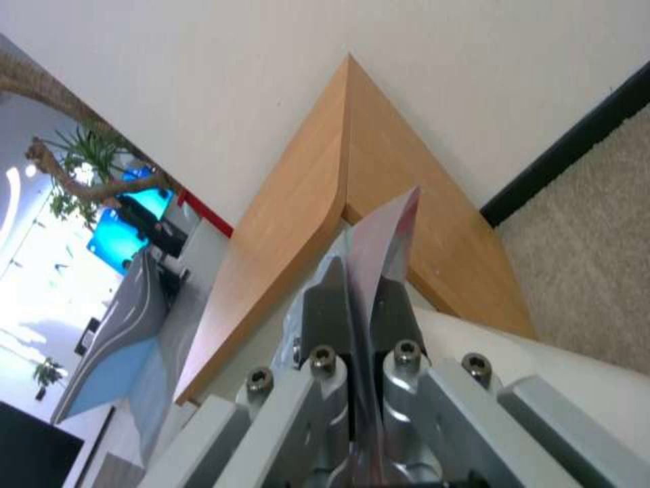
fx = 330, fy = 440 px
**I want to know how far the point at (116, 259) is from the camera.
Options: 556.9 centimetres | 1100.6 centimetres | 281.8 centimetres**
556.9 centimetres

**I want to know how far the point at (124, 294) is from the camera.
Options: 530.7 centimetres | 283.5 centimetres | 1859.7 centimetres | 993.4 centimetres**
530.7 centimetres

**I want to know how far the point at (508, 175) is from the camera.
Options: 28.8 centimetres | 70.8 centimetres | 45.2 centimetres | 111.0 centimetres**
70.8 centimetres

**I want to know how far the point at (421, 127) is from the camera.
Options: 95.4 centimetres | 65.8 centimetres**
65.8 centimetres

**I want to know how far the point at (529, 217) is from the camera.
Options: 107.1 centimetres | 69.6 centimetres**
69.6 centimetres

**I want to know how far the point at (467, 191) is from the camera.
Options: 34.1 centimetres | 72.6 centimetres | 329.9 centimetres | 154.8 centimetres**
72.6 centimetres

